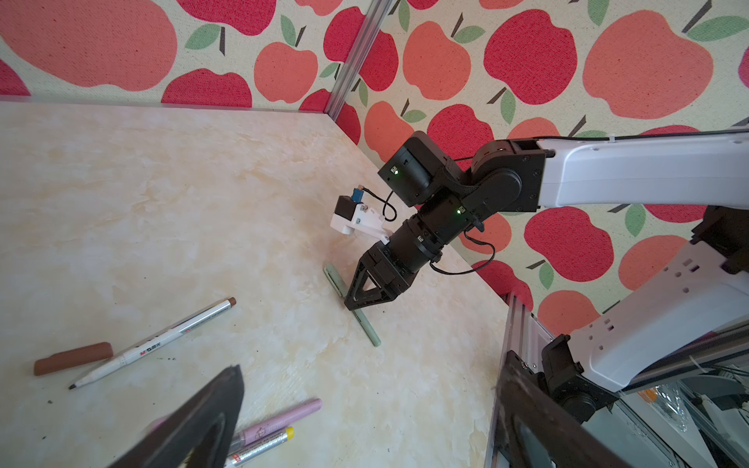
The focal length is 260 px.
Is the grey-white pen seen at [154, 344] located up or down from the white-and-yellow pen seen at [263, 444], as seen in the picture?
Answer:
up
Down or up in the picture: which way must the lilac-pink pen seen at [279, 419] go to end up at the grey-white pen seen at [154, 344]?
Answer:
up
Right or left: which way would the grey-white pen seen at [154, 344] need to move to be horizontally centred in the frame?
Answer:
right
Which side of the image would the loose brown cap seen at [73, 359] move toward on its way to the lilac-pink pen seen at [279, 419], the left or the right?
Answer:
right
